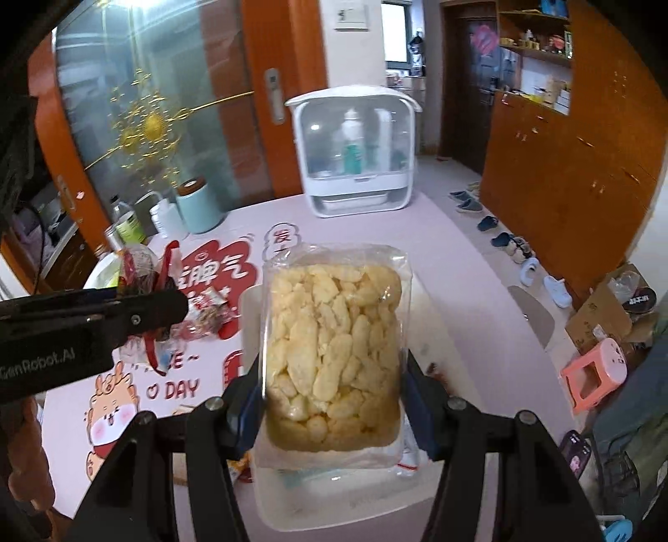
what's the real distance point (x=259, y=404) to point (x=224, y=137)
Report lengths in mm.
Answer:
roughly 720 mm
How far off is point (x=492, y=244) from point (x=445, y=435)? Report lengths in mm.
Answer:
roughly 1889 mm
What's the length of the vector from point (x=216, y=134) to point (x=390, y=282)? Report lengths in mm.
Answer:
roughly 708 mm
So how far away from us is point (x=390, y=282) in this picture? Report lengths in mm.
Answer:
roughly 102 mm
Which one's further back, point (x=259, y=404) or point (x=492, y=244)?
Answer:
point (x=492, y=244)
